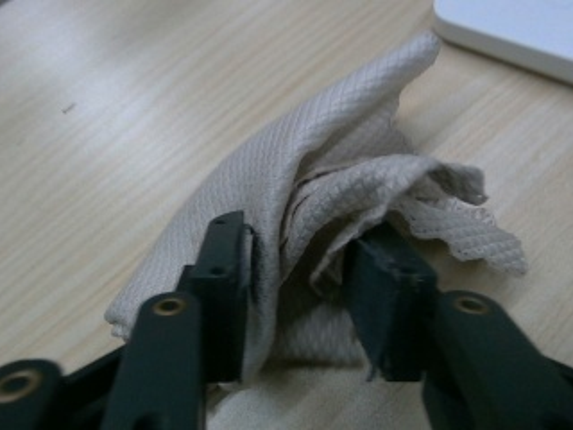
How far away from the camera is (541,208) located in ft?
0.41

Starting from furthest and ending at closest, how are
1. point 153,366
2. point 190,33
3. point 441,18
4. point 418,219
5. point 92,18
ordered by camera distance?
point 92,18 → point 190,33 → point 441,18 → point 418,219 → point 153,366

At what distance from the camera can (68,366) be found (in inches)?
5.08

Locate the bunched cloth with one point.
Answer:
(333, 171)

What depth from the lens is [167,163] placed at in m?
0.17

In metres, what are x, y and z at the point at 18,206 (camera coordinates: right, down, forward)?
(-0.131, -0.004, 0.181)

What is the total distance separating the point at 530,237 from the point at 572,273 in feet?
0.05

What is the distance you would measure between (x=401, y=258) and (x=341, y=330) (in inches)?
1.32

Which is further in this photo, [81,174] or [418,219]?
[81,174]

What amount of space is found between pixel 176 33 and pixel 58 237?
0.466ft

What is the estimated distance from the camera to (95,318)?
0.14 meters

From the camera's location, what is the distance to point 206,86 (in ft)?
0.65

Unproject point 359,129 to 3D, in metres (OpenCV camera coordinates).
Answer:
(0.018, -0.022, 0.100)

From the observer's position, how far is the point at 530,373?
0.05m

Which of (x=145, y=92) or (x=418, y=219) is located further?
(x=145, y=92)

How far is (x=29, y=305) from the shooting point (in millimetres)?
149

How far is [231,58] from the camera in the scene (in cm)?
20.5

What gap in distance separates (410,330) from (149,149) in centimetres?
15.0
